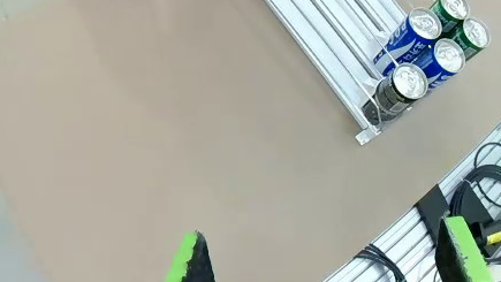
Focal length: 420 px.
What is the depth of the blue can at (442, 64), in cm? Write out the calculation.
Actual span ≈ 4.7 cm
Endpoints: (431, 47), (450, 76)
Span in the image = √((450 − 431)² + (76 − 47)²) = 35 px
Depth = focal length × actual span ÷ span in the image = 420 × 4.7 ÷ 35 = 56.4 cm
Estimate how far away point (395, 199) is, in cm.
60.8
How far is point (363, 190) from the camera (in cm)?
60.2
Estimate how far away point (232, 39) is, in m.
0.632
